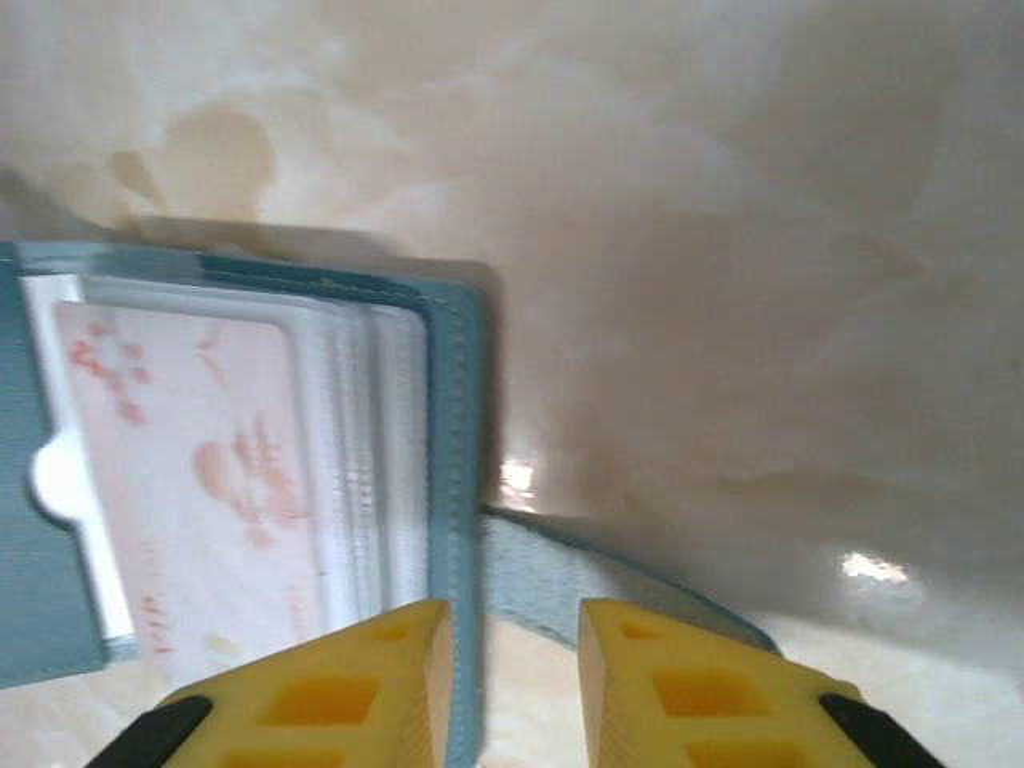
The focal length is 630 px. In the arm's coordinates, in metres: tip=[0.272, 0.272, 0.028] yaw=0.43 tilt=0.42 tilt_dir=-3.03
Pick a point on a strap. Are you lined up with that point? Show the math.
Strap: at (624, 584)
Going straight down, the gripper lands at: (556, 564)
Gap right in the picture ≈ 0.012 m
Gap up in the picture ≈ -0.001 m
Picture right, in the arm's axes = (cos(yaw), sin(yaw)) = (cos(0.43), sin(0.43)) = (0.909, 0.417)
Picture up, in the arm's axes = (-sin(yaw), cos(yaw)) = (-0.417, 0.909)
Move = gap right × picture right + gap up × picture up = 0.012 × (0.909, 0.417) + (-0.001) × (-0.417, 0.909) = (0.011, 0.004) m
Target = tip + move = (0.272, 0.272) + (0.011, 0.004) = (0.283, 0.276) m
Distance to move = √(0.011² + 0.004²) = 0.012 m
Lined up (within 0.02 m)? 0.012 < 0.02, so yes
